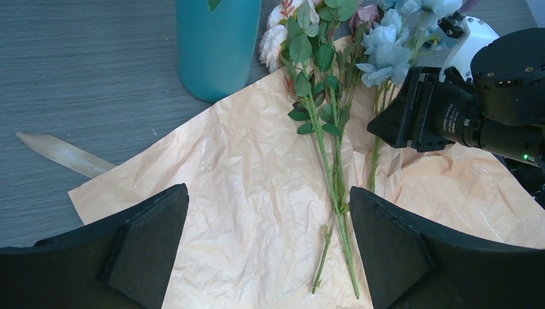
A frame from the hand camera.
Looking at this photo, which direction (right or left) should the gripper shift to line up with the vase?
Answer: left
Does moving the gripper forward 10 cm result in the fingertips passing the vase? Return a boolean.
Answer: false
is the pale rose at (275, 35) within 60 cm of the gripper fingertips, measured straight-line? Return a boolean.
Answer: true
